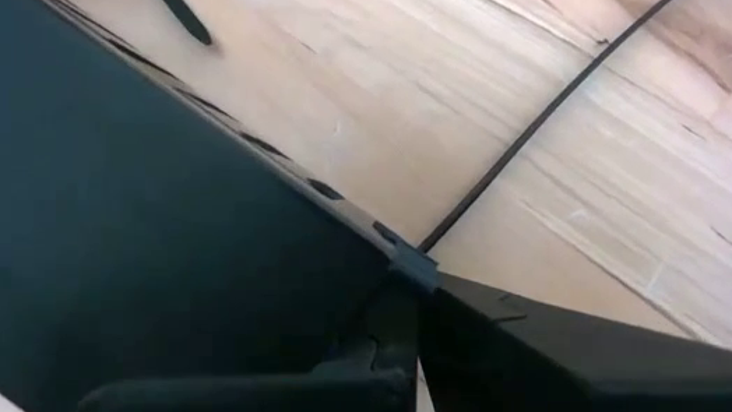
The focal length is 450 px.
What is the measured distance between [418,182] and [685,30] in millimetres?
76

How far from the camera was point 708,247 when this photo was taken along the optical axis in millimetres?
110

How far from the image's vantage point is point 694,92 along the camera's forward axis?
0.111 m

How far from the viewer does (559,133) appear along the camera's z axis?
113 millimetres

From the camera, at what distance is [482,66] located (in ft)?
0.377

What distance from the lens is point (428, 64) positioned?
0.116 metres

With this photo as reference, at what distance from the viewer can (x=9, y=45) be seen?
0.419 feet

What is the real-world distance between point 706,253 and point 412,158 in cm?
7.6

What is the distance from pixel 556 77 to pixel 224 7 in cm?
8.8

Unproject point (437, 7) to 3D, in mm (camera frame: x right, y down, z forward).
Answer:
(18, -51, 116)

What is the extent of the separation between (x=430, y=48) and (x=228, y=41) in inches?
2.10

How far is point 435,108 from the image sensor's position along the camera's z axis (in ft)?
0.380

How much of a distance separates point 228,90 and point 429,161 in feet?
0.184

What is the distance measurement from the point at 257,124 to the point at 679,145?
0.350ft

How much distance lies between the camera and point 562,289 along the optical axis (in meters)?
0.112

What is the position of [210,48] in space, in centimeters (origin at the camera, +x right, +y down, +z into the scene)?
(-4.1, -4.2, 12.1)

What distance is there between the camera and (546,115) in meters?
0.114

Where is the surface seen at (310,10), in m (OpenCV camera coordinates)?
(-0.014, -0.051, 0.119)
